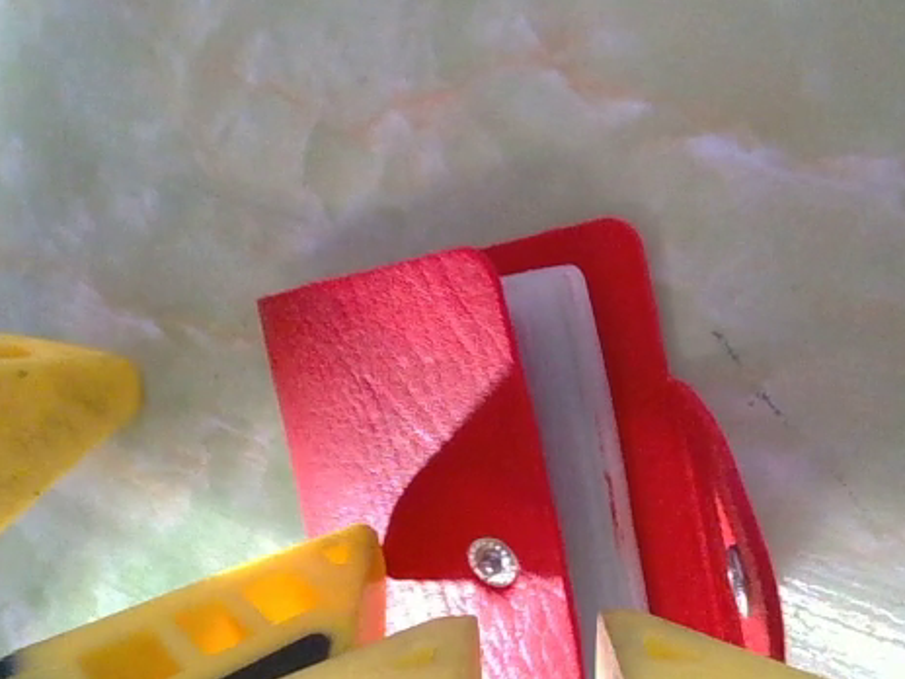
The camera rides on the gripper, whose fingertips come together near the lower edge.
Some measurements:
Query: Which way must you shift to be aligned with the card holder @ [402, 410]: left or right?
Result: left
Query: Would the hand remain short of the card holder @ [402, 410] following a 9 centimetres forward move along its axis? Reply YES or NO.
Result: NO.
